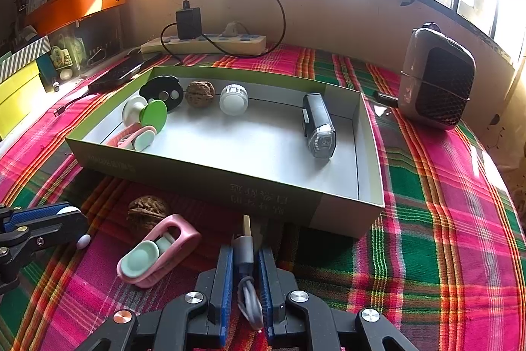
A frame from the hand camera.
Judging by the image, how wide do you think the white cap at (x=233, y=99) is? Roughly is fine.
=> 3 cm
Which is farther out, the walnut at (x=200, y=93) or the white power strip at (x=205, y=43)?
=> The white power strip
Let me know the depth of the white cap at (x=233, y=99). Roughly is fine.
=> 20 cm
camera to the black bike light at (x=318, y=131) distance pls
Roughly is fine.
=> 16 cm
